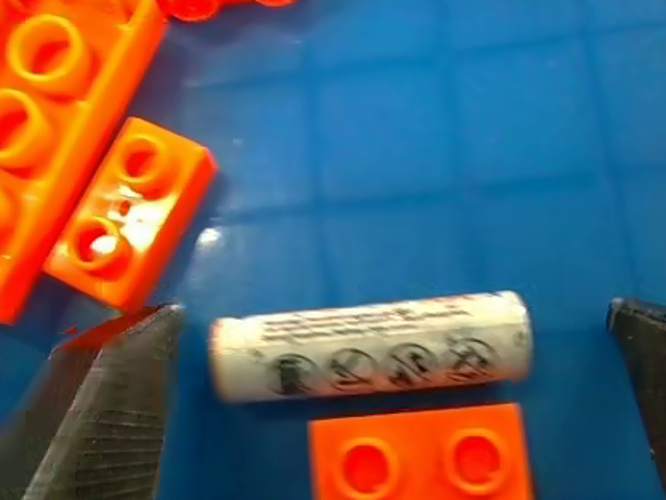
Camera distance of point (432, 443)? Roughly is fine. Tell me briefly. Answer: Its depth is about 89 mm.
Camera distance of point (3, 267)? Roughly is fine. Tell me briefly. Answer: Its depth is about 96 mm.
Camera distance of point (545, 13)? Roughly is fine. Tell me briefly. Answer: Its depth is about 122 mm.
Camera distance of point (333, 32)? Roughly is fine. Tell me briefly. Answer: Its depth is about 122 mm.
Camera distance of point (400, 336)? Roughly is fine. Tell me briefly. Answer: Its depth is about 98 mm.
